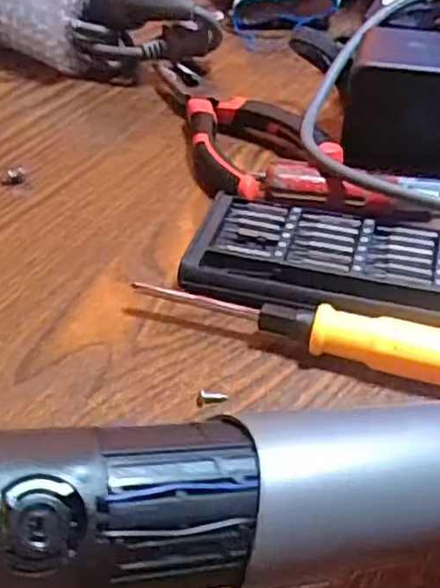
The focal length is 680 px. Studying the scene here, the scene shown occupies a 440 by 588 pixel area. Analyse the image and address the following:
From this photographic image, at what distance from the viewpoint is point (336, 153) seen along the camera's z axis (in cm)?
36.6

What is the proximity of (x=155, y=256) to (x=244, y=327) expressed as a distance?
0.211 ft

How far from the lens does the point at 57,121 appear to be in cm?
42.2

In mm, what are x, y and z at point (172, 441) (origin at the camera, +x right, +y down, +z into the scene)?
(-10, 30, 137)

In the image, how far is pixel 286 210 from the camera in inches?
12.99

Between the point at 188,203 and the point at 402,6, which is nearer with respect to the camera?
the point at 188,203

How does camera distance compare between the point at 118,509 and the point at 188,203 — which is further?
the point at 188,203

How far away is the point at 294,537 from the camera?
13.9cm

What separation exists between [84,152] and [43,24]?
0.359 feet

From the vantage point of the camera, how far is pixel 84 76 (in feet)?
1.514

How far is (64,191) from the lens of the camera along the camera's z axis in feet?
1.216

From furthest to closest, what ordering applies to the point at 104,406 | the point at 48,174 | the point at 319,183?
the point at 48,174 → the point at 319,183 → the point at 104,406

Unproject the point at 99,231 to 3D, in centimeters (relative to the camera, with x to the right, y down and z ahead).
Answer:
(-6.0, -3.0, 34.6)

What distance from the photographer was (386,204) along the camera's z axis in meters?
0.332

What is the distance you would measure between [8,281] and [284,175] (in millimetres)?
140

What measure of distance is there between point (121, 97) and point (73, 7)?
0.060 metres

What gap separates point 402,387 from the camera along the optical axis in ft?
0.878

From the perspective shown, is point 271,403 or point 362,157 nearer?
point 271,403

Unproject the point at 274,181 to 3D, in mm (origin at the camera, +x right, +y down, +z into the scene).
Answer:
(26, -54, 339)

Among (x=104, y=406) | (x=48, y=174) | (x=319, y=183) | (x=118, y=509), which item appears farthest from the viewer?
(x=48, y=174)

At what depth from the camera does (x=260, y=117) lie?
15.73 inches

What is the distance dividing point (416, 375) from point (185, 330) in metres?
0.097

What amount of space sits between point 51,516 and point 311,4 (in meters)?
0.463
